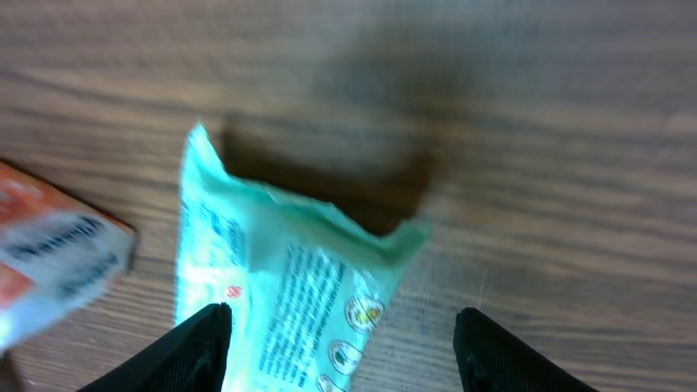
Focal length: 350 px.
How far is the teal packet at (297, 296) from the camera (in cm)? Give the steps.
Physical size ≈ 6.5 cm
Endpoints: (179, 243), (372, 330)
Size in the image = √((372 − 179)² + (330 − 243)²) = 212 px
Distance = focal length × physical size / size in the image = 350 × 6.5 / 212 = 10.7 cm
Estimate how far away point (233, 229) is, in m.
0.101
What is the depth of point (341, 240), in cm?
9.6
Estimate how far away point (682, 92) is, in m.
0.098
